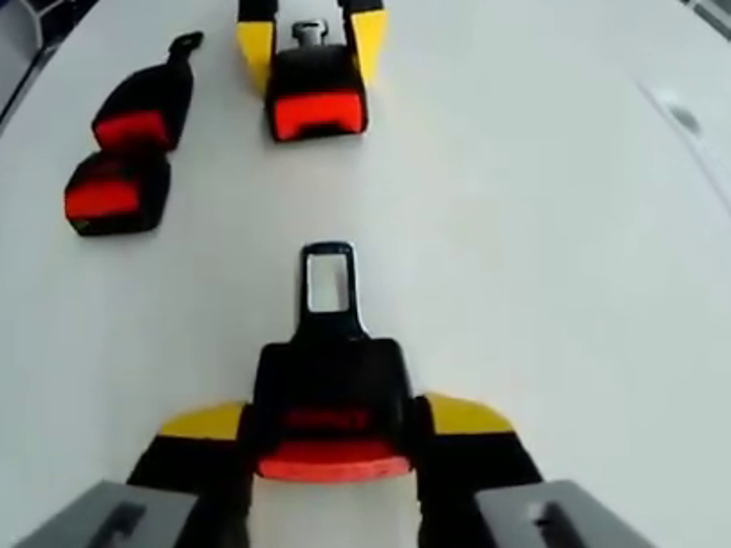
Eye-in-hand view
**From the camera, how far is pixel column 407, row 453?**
3.9 inches

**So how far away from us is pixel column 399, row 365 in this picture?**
4.6 inches

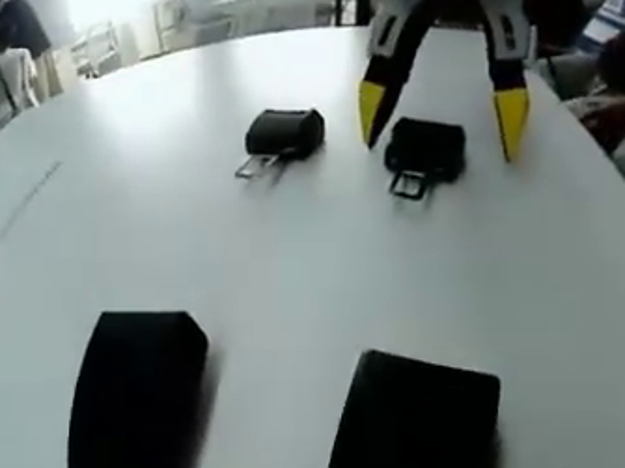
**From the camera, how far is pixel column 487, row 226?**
8.1 inches

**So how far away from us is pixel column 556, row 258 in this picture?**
7.2 inches

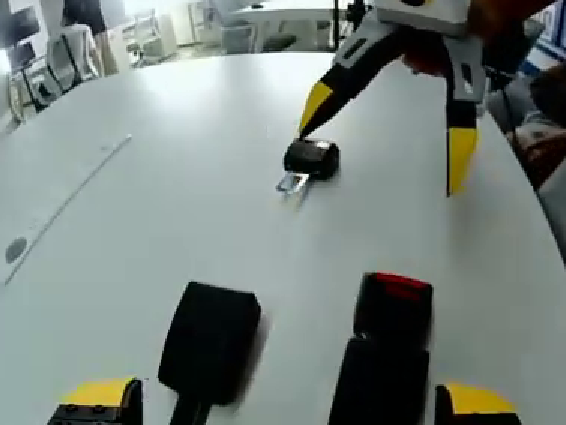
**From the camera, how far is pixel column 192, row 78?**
24.3 inches

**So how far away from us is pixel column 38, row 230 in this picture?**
12.1 inches

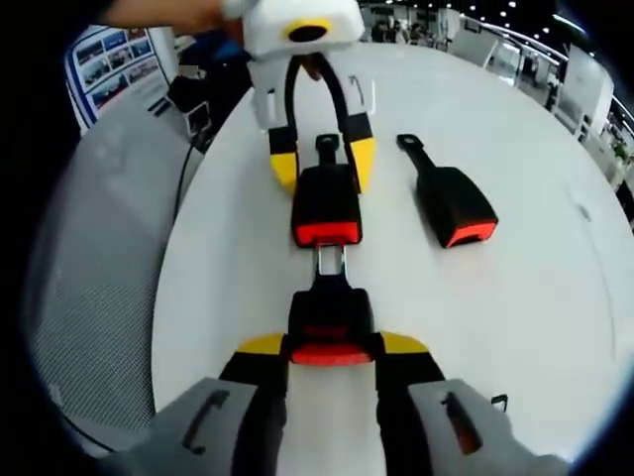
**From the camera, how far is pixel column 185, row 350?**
5.1 inches

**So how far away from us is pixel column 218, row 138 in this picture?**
11.9 inches

